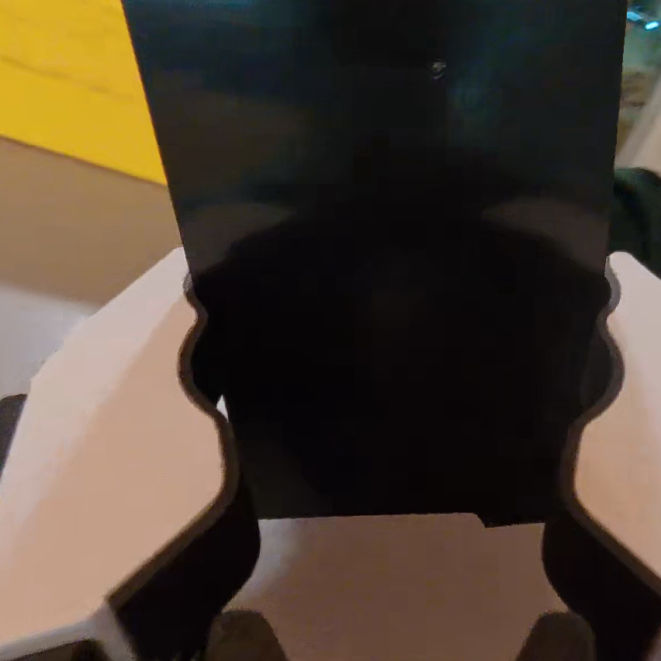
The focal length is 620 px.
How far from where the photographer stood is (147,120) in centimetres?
38.3

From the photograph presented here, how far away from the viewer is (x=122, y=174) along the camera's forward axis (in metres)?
0.415

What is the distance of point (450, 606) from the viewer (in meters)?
0.224

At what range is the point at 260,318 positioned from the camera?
113 mm

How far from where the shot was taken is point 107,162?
0.407 meters

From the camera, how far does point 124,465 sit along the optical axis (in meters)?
0.083

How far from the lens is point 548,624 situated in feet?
0.199

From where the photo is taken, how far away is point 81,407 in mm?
92

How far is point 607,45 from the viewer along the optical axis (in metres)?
0.083
